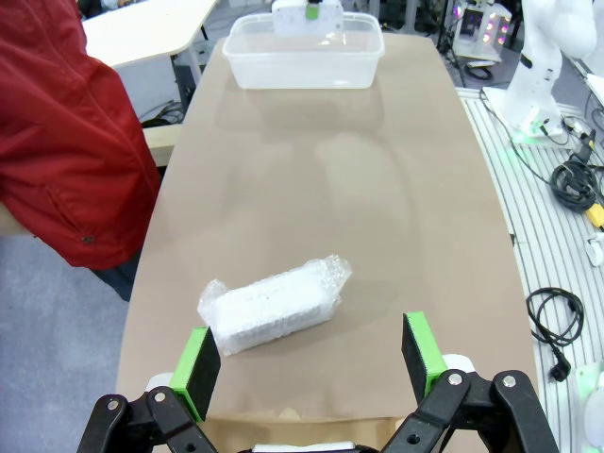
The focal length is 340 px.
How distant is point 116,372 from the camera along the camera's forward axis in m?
1.27

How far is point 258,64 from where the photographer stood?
0.62 m

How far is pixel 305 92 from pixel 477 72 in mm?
2353

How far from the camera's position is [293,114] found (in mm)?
655

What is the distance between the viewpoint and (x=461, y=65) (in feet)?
7.68

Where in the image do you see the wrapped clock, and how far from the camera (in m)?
(274, 304), 0.381 m

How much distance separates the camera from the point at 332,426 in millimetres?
377

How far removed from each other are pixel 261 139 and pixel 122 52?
69.7 centimetres

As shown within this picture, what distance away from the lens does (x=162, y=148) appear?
158.7cm

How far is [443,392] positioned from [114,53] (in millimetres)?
1217

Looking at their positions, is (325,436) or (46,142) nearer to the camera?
(325,436)

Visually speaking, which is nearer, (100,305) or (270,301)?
(270,301)

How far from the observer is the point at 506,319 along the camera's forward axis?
1.412ft

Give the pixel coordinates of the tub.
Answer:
[304, 51]

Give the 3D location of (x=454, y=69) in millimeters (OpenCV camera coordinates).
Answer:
(1151, -1261, 2269)

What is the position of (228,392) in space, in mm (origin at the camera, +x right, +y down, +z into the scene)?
(-98, 205, 403)

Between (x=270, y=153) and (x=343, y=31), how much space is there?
0.38m

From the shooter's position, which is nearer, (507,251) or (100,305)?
(507,251)

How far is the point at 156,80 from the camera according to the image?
2250mm
